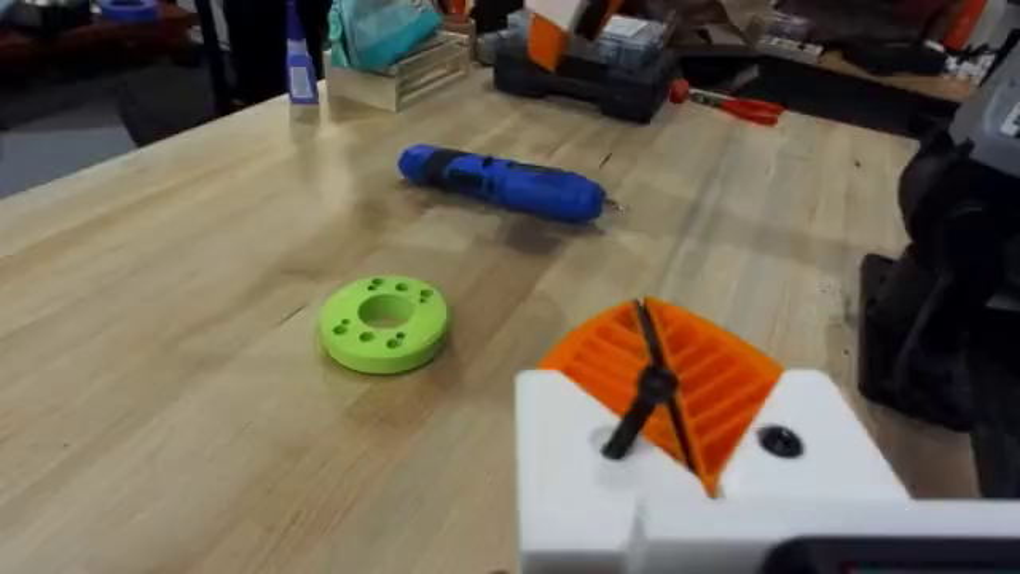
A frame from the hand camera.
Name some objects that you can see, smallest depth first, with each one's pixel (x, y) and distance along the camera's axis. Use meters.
1. green plastic disc: [389, 324]; 0.422 m
2. blue electric screwdriver: [552, 193]; 0.537 m
3. teal plastic bag: [364, 34]; 0.667 m
4. blue glue bottle: [302, 82]; 0.725 m
5. wooden crate: [443, 59]; 0.825 m
6. red handled pliers: [759, 112]; 0.837 m

